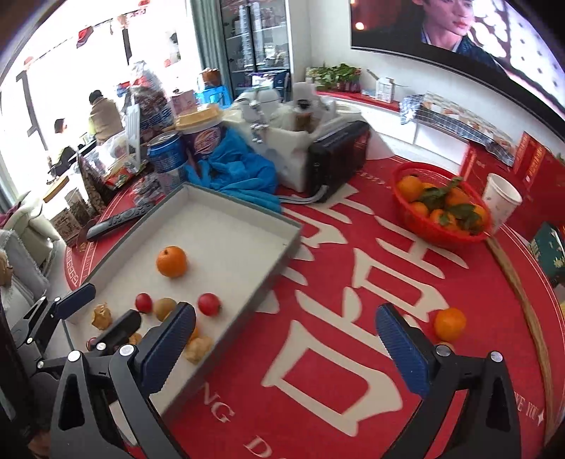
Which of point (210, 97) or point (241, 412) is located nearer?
point (241, 412)

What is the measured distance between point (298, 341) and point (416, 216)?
7.20 inches

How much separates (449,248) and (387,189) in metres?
0.14

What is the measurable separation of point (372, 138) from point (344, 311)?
0.33 metres

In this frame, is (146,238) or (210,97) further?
(210,97)

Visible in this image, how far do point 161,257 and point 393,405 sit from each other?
0.28m

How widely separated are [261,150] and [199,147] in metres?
0.10

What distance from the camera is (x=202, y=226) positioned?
28.5 centimetres

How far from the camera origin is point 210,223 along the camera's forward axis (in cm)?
28.7

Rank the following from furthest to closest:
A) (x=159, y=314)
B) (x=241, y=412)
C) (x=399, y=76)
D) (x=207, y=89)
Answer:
(x=207, y=89) → (x=399, y=76) → (x=159, y=314) → (x=241, y=412)

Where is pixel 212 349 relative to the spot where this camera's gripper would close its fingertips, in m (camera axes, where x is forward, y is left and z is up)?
(0.021, 0.058, -0.048)

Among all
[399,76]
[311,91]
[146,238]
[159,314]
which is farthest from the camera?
[399,76]

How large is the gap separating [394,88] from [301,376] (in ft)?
6.04

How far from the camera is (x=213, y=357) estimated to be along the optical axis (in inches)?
6.19

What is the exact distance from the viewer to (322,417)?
13.5 cm

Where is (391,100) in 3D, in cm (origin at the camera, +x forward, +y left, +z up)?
(123.8, -79.8, 105.9)

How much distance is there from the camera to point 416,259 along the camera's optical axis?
0.757 feet

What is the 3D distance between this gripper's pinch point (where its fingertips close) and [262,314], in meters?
0.09

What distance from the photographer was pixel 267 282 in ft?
0.66

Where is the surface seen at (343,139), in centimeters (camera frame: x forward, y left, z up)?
(26.8, -8.1, 14.0)

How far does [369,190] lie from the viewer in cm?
32.3

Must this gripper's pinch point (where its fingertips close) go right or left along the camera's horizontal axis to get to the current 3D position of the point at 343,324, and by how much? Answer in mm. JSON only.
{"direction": "right", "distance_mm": 55}

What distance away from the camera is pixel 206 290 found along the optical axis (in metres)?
0.22

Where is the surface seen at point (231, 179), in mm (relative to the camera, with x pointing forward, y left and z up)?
(292, 75, 87)

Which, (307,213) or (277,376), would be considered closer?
(277,376)

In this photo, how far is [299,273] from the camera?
0.764ft

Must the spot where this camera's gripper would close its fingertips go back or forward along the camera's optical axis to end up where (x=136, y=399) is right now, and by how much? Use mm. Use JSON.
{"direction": "back", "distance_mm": 90}
